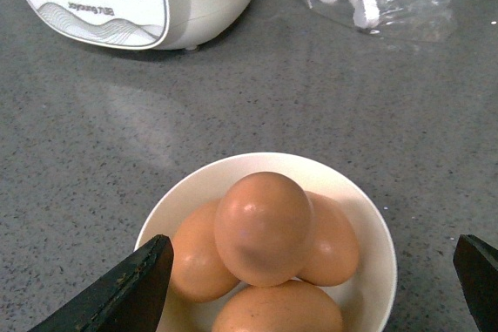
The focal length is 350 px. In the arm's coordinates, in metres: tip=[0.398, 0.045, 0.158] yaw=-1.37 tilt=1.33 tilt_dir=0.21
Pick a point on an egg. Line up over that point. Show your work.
Egg: at (283, 328)
Going straight down, the gripper lands at: (300, 321)
Gap right in the picture ≈ -0.007 m
Gap up in the picture ≈ -0.003 m
Picture right, in the arm's axes = (cos(yaw), sin(yaw)) = (cos(-1.37), sin(-1.37)) = (0.199, -0.980)
Picture up, in the arm's axes = (-sin(yaw), cos(yaw)) = (0.980, 0.199)
Move = gap right × picture right + gap up × picture up = -0.007 × (0.199, -0.980) + (-0.003) × (0.980, 0.199) = (-0.004, 0.006) m
Target = tip + move = (0.398, 0.045) + (-0.004, 0.006) = (0.394, 0.051) m
Distance to move = √((-0.004)² + 0.006²) = 0.007 m
Lined up before the move (within 0.02 m)? 0.007 < 0.02, so yes
